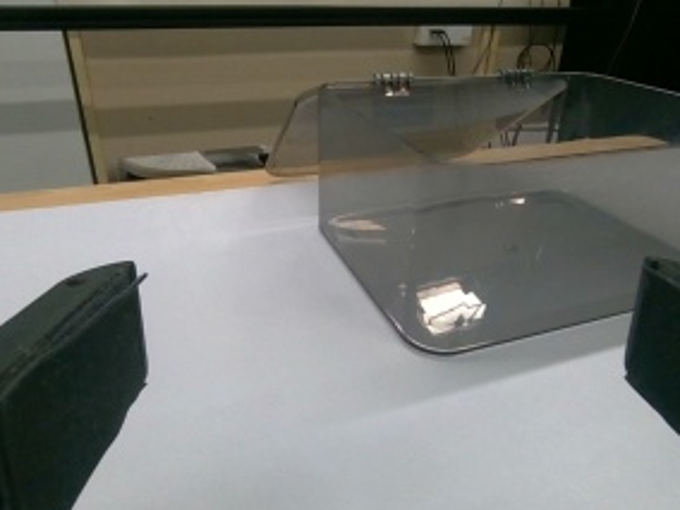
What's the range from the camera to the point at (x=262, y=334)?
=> 26.4 centimetres
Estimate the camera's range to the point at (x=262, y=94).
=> 141.4 centimetres
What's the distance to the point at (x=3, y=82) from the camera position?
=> 116.5 centimetres
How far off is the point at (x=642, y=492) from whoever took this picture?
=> 19.0 centimetres
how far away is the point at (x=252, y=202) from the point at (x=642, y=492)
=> 30.9 centimetres
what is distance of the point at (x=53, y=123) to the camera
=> 124.2 centimetres
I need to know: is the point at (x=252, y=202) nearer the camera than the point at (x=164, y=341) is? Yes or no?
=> No
